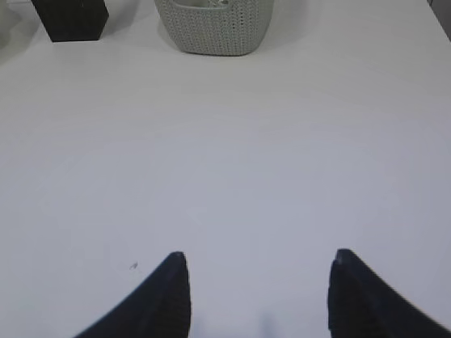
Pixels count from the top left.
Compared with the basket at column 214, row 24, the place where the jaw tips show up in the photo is lower.
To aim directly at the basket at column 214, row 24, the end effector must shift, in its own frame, up.
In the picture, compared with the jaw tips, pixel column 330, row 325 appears lower.
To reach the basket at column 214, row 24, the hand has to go left.
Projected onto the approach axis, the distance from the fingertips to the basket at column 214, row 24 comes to 441 mm.
